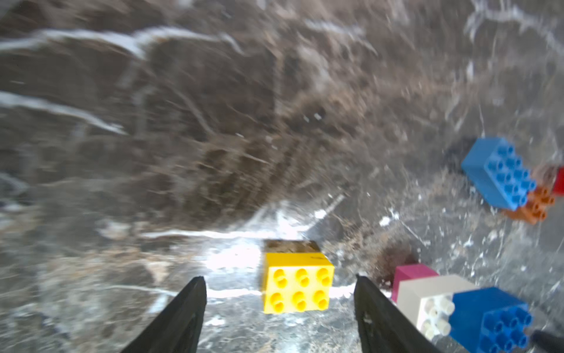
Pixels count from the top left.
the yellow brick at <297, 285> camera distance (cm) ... 13.6
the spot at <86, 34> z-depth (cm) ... 10.7
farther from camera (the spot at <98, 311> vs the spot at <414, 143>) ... spot at <414, 143>
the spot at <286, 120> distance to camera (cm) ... 14.0
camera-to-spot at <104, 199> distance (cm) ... 11.8
